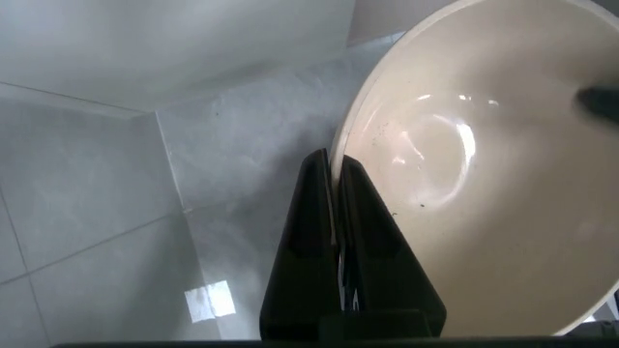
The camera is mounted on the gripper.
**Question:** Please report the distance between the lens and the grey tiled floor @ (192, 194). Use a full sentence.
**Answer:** Seen from the camera, the grey tiled floor @ (192, 194) lies at a depth of 0.727 m.

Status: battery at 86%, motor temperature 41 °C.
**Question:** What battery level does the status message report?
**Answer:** 86%

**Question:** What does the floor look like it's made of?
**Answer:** It looks like it's made of smooth grey tiles, perhaps ceramic or stone.

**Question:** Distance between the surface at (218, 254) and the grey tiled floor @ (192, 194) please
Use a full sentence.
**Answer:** From the surface at (218, 254) to the grey tiled floor @ (192, 194) it is 0.155 m.

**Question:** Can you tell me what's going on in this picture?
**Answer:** A black two-fingered gripper is holding the rim of a large, glossy cream-coloured round dish above a grey tiled floor.

